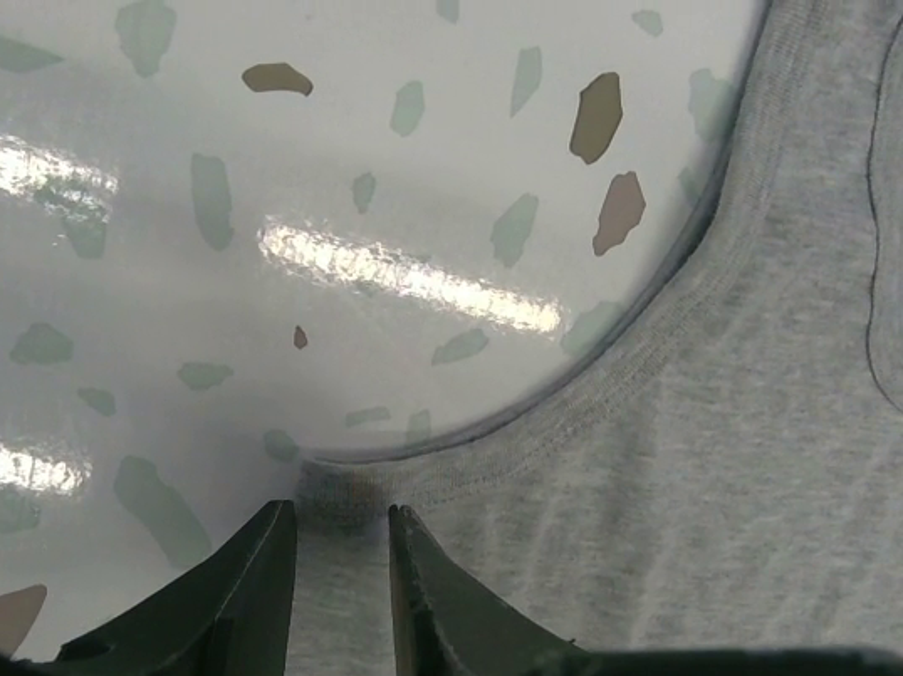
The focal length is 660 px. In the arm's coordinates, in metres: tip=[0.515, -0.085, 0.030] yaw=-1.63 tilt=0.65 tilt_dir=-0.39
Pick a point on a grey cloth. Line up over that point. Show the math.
Grey cloth: pixel (699, 494)
Where the gripper would land: (330, 496)
Gap right in the picture ≈ 0.108 m
Gap up in the picture ≈ -0.009 m
Picture right, in the arm's axes = (cos(yaw), sin(yaw)) = (cos(-1.63), sin(-1.63)) = (-0.059, -0.998)
Picture up, in the arm's axes = (-sin(yaw), cos(yaw)) = (0.998, -0.059)
Move = gap right × picture right + gap up × picture up = 0.108 × (-0.059, -0.998) + (-0.009) × (0.998, -0.059) = (-0.015, -0.107) m
New position = tip + move = (0.515, -0.085) + (-0.015, -0.107) = (0.500, -0.192) m
Distance to move = √((-0.015)² + (-0.107)²) = 0.108 m
Lined up before moving (within 0.02 m)? 0.108 ≥ 0.02, so no
